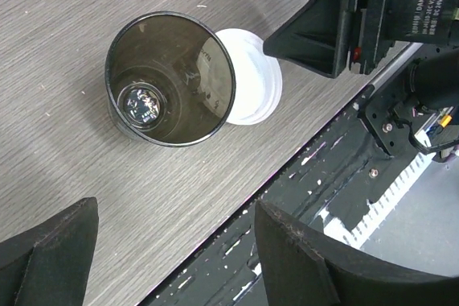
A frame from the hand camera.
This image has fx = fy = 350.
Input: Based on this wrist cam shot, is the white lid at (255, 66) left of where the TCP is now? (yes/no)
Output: no
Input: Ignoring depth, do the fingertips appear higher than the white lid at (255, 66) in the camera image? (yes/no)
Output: No.
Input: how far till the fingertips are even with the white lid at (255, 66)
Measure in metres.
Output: Estimated 0.212 metres.
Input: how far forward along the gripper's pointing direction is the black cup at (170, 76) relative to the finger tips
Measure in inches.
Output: 6.4 inches along the approach axis.
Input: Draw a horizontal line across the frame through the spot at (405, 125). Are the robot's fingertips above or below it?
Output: The robot's fingertips appear below the spot at (405, 125) in the frame.
